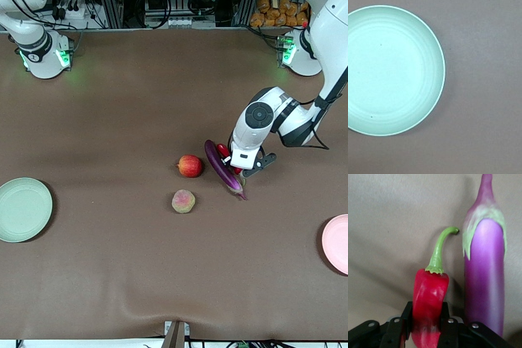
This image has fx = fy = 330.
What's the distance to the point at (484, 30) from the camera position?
Along the camera's viewing axis, the point at (484, 30) is 600 mm out.
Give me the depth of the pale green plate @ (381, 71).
The pale green plate @ (381, 71) is at a depth of 579 mm.
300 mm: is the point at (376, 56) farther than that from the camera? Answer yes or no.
Yes
